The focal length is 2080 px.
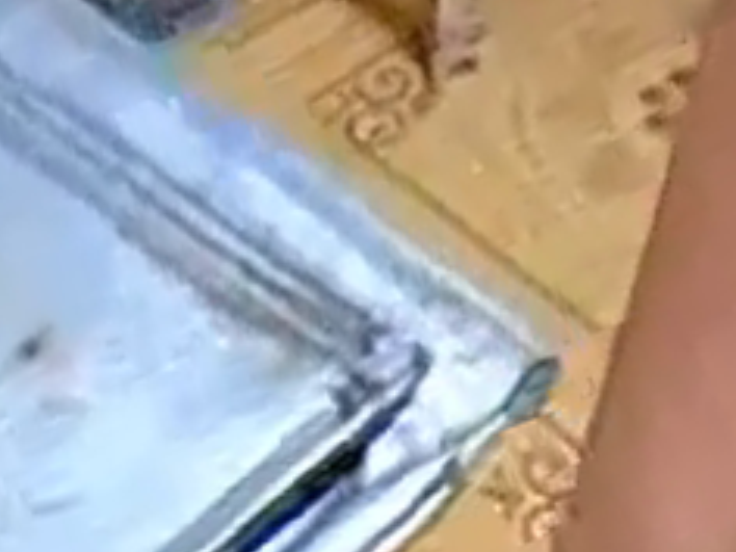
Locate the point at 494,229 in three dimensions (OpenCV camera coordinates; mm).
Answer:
(108, -40, 1810)

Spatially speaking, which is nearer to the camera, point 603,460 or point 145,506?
point 603,460

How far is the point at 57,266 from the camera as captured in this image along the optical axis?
25.63 inches

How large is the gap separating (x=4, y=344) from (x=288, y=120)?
48.25 inches

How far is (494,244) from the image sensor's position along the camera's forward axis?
71.29 inches

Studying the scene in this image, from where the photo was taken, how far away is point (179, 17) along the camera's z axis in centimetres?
186.3

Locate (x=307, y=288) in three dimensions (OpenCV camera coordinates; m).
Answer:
(-0.019, 0.004, 0.646)

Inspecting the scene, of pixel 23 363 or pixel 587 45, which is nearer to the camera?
pixel 23 363

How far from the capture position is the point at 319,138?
6.056 ft

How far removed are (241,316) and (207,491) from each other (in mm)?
64

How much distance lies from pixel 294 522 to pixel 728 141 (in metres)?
0.20

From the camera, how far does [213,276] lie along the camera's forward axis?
644 mm

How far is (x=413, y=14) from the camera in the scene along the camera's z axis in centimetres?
187.4

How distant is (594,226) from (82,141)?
1132 millimetres

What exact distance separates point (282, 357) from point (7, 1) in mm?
197

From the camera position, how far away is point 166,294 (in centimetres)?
63.9

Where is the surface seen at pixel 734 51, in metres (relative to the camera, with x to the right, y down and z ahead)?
(0.076, -0.047, 0.443)

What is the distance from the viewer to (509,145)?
5.932ft

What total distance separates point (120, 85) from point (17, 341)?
0.12m

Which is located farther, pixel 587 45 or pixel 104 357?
pixel 587 45

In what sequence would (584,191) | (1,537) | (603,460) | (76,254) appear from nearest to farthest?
(603,460) < (1,537) < (76,254) < (584,191)

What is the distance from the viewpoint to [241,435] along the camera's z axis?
604mm

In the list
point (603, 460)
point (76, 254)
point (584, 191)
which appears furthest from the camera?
point (584, 191)
